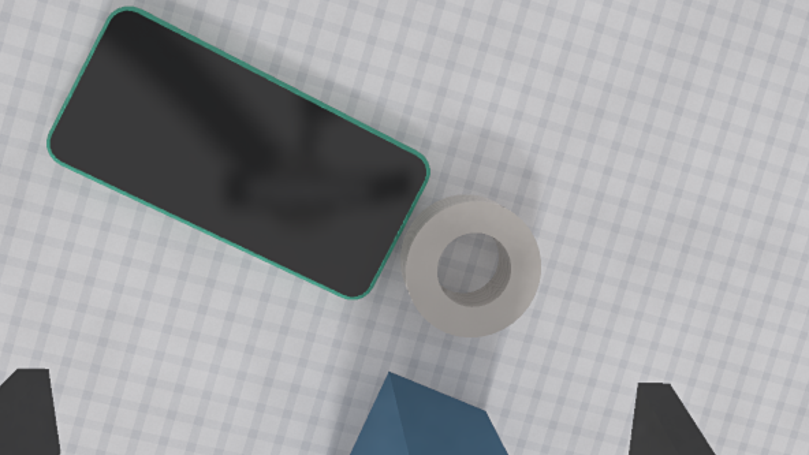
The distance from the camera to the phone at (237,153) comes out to 0.262 meters.
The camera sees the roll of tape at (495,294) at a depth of 0.272 meters.
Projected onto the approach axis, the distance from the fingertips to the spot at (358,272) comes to 0.148 meters.
